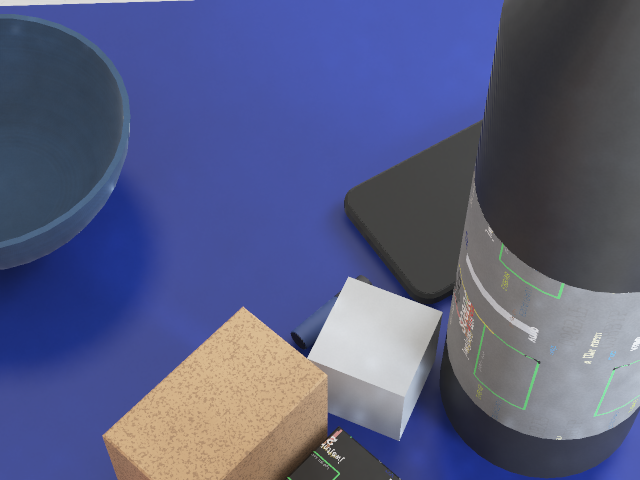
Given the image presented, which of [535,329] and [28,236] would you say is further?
[28,236]

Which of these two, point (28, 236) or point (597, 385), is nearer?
point (597, 385)

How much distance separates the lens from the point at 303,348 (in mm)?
567

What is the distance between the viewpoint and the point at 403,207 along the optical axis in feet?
1.979

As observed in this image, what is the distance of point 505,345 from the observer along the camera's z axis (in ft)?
1.506

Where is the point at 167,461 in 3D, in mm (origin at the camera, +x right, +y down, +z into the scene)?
(-57, 83, 466)

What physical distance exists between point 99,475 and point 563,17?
11.83 inches

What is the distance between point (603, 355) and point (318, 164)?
225 millimetres

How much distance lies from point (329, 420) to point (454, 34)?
23.7 cm

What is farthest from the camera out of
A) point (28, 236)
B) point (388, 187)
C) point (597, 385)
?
point (388, 187)

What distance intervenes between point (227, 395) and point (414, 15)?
28.5cm

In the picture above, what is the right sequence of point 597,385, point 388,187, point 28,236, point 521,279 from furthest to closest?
point 388,187 → point 28,236 → point 597,385 → point 521,279

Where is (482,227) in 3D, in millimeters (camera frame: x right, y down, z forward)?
(55, -4, 427)

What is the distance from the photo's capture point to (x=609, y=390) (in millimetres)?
469

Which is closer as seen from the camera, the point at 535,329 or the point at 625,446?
the point at 535,329

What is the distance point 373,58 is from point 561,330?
0.272 meters

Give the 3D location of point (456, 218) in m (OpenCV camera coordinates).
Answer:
(0.065, -0.010, 0.600)

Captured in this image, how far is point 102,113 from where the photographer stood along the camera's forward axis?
60.8 centimetres

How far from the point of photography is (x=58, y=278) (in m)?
0.591

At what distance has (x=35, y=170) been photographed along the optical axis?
0.621m

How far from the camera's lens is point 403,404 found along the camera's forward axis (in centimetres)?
51.5

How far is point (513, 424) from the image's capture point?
0.502 m

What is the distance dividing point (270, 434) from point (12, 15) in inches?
10.22
